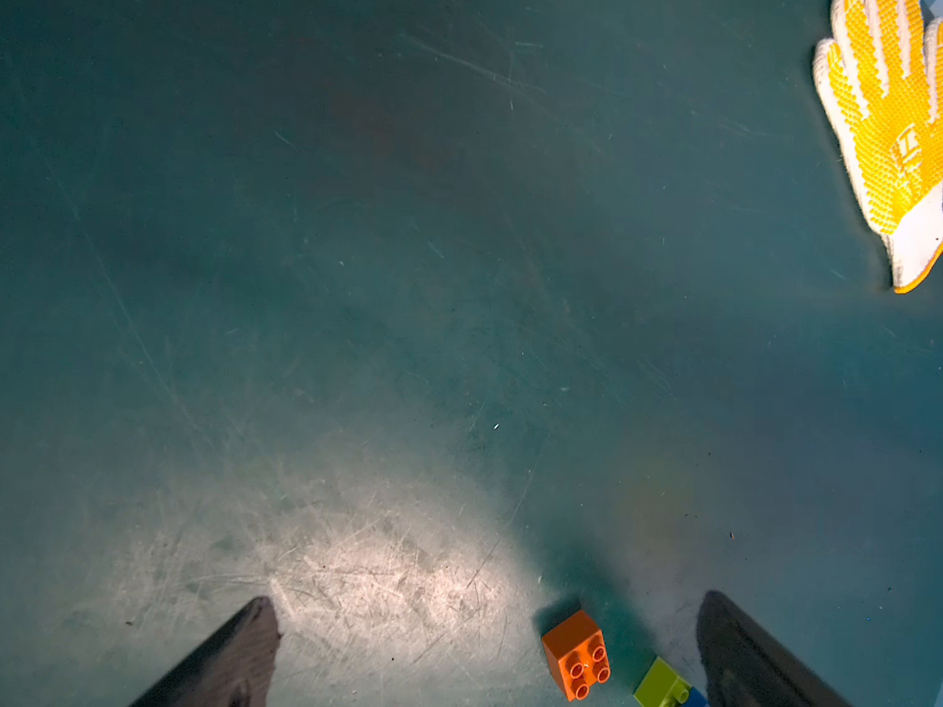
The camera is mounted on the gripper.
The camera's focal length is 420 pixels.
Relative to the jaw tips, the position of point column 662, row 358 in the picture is higher.
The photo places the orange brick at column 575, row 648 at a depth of 24.2 centimetres.
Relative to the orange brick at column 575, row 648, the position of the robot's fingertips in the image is higher.
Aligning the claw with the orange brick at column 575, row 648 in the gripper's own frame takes 5.1 centimetres to the right and 16.4 centimetres down.
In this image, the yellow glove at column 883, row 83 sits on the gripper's right.
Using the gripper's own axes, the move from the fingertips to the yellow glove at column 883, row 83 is 26.9 centimetres to the right, 11.2 centimetres up and 26.9 centimetres forward.
